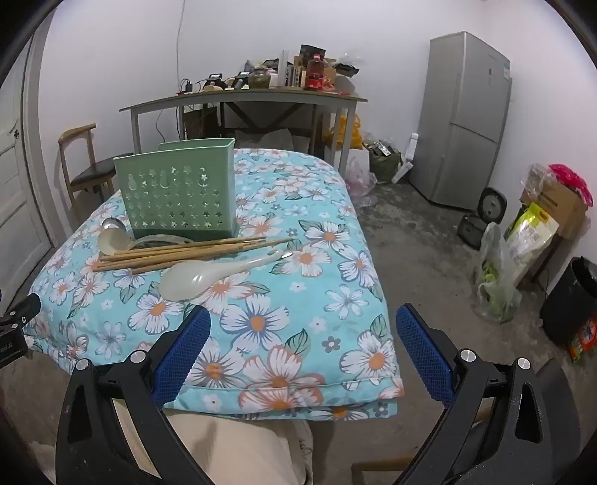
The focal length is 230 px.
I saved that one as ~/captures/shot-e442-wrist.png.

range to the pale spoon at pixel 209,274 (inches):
10
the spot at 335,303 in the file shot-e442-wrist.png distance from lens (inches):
10
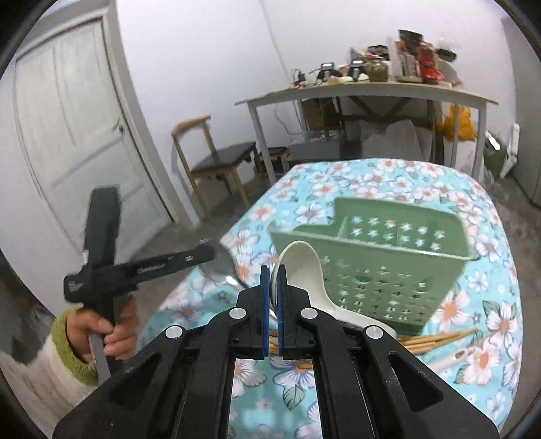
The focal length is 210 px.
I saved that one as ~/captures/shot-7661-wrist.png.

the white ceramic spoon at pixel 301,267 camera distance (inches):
6
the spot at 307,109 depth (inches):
58
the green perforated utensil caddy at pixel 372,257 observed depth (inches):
6
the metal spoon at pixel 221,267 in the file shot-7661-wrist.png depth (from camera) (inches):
10
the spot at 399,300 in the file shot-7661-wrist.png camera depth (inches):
6
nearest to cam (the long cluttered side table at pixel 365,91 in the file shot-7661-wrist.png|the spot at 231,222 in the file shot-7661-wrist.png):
long cluttered side table at pixel 365,91 in the file shot-7661-wrist.png
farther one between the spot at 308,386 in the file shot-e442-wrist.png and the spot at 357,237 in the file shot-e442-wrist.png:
spot at 357,237 in the file shot-e442-wrist.png
